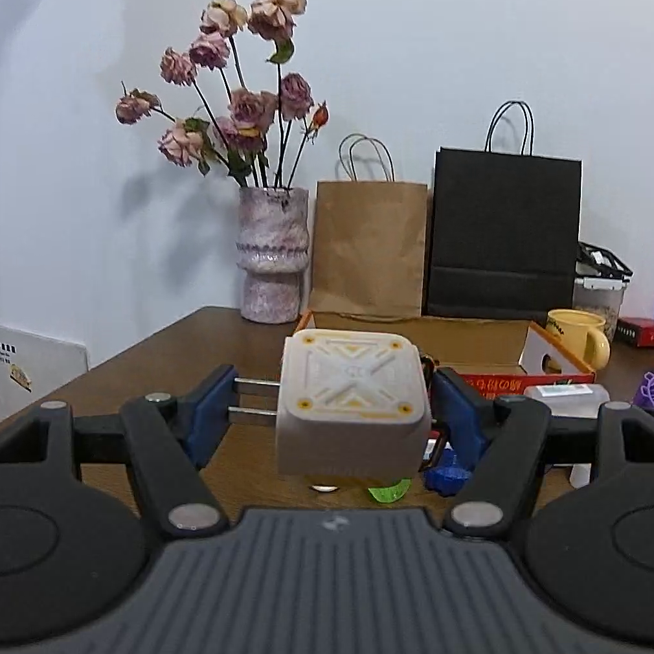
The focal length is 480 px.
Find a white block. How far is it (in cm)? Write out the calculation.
Location: (355, 401)
Edges: (277, 404), (430, 412)
Apparent size = √((430 − 277)² + (412 − 404)²) = 153 px
Physical size ≈ 3.9 cm
Distance from the camera = focal length × physical size / apparent size = 480 × 3.9 / 153 = 12.2 cm
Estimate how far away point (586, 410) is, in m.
0.404
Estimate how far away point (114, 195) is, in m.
0.992
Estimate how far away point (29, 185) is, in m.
1.028
